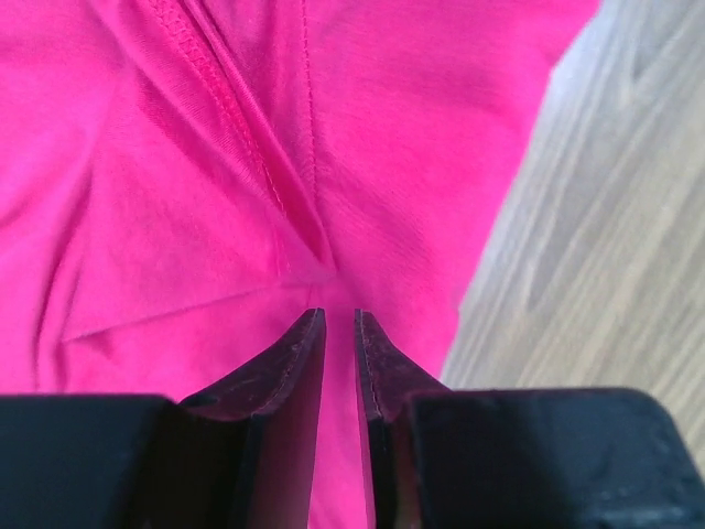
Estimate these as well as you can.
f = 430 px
| depth to the magenta fabric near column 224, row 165 (inches) | 5.9 |
| the magenta fabric left or right of hand | left |
